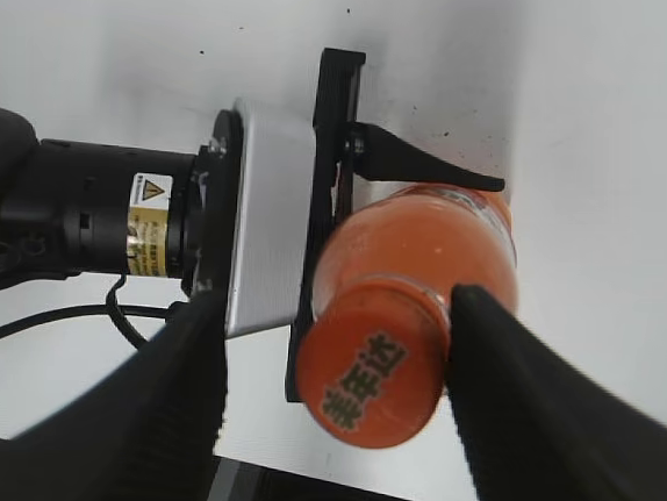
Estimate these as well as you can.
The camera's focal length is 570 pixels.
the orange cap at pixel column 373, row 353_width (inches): 1
